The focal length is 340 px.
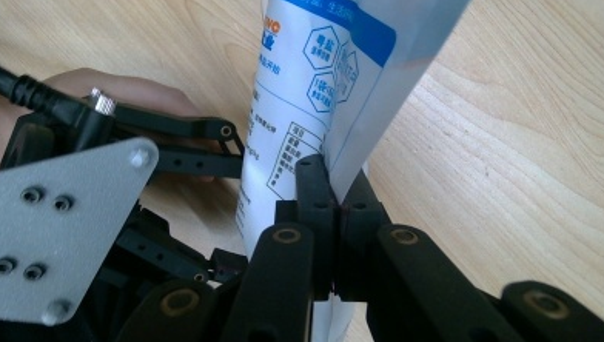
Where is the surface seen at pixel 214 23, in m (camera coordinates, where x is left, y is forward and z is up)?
(0.065, 0.246, 0.109)

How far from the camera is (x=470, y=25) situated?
24.8 centimetres

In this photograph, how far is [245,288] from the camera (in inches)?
2.26

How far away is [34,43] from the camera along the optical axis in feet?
0.807

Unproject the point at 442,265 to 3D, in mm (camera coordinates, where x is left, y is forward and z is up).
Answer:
(-27, 64, -18)

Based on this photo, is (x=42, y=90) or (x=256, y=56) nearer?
(x=42, y=90)

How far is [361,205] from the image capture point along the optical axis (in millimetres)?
83

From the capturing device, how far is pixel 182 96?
0.624ft

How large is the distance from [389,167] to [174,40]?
185 mm

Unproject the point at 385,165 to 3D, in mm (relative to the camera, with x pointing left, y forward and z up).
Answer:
(-62, 250, 4)

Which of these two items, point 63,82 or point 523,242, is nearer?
point 63,82

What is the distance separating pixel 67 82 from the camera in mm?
167

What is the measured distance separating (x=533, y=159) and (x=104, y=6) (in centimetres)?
34.1

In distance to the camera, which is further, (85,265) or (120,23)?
(120,23)

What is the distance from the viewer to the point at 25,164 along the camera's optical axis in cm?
9.6

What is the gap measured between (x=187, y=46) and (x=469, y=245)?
258 mm

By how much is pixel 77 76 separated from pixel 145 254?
9.9cm

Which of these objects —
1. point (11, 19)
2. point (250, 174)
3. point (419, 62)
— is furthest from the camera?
point (11, 19)

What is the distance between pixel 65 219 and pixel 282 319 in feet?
0.303

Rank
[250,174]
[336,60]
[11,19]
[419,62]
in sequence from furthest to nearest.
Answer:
[11,19] > [250,174] > [336,60] > [419,62]

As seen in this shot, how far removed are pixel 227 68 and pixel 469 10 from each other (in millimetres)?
184

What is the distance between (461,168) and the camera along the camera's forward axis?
0.251 meters

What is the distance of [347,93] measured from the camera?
94mm
